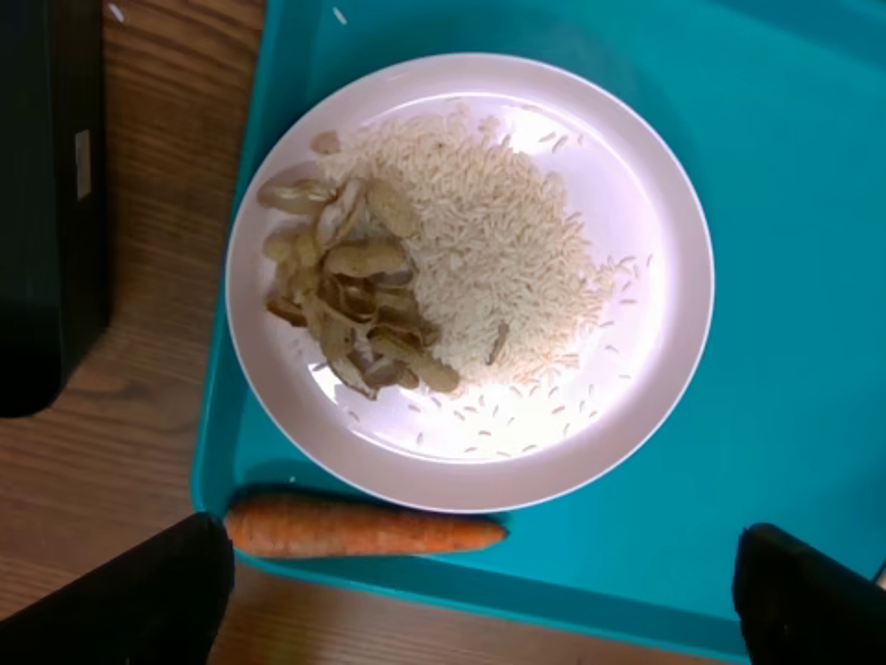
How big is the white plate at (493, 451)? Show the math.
Real span ≈ 18.3 cm
Edges: (227, 282), (713, 282)
Span in the image = 713 - 227 = 486 px
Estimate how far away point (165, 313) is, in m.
0.25
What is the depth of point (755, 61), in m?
0.22
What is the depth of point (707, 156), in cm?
23.2
